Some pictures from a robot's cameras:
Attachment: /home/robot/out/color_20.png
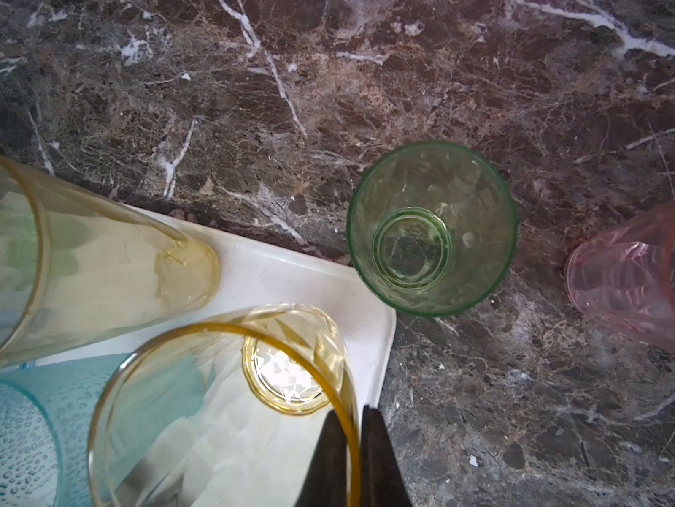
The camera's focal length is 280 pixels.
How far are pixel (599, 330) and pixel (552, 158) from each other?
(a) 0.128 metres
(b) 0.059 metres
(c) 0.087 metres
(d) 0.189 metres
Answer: a
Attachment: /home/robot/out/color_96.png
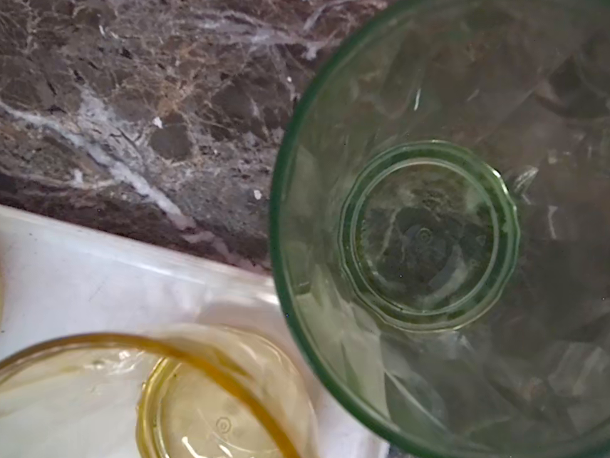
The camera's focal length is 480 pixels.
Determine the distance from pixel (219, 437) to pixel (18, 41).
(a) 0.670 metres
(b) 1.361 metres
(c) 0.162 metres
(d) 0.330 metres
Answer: c
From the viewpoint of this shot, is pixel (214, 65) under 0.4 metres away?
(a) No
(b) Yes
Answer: b
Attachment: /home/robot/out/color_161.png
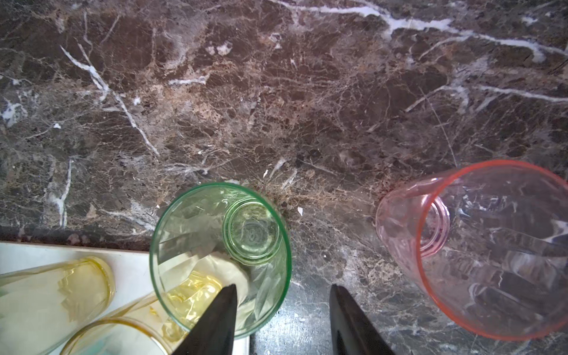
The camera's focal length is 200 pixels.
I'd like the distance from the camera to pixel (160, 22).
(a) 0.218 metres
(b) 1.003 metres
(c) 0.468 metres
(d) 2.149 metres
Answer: a
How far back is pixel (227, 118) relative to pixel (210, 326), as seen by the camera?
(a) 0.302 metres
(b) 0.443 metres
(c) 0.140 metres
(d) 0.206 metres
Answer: c
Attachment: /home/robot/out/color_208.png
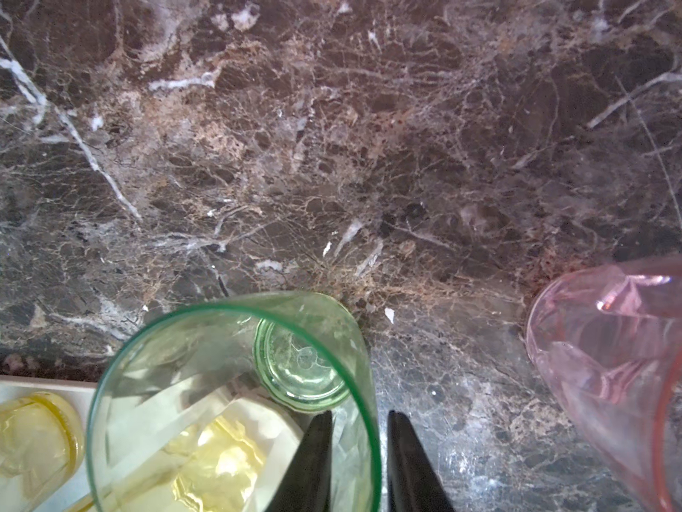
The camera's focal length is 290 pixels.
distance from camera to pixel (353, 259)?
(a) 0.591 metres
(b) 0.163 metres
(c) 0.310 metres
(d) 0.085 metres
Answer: b
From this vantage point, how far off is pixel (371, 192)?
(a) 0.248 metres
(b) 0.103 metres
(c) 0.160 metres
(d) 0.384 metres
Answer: c
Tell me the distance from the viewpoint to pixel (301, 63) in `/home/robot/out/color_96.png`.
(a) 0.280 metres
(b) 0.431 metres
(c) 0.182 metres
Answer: c
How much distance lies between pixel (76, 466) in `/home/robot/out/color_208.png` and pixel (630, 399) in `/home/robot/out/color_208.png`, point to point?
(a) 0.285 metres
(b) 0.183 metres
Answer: a
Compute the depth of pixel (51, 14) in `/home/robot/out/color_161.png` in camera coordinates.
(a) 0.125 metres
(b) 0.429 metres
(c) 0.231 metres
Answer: c
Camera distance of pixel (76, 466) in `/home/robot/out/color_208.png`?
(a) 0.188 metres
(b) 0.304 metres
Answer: a
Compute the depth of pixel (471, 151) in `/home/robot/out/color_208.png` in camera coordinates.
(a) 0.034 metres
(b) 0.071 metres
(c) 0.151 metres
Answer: c
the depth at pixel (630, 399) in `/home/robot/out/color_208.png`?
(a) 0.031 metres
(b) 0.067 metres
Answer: b
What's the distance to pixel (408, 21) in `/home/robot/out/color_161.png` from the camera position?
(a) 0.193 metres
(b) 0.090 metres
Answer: a
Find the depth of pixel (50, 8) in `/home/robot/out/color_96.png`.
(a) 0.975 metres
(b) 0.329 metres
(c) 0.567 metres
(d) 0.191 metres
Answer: d
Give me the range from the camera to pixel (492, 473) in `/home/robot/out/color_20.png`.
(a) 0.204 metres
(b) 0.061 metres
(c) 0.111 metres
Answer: a
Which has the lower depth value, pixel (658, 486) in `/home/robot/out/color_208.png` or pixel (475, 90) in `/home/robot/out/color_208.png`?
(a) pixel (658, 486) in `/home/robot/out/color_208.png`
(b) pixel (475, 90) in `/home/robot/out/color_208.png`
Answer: a
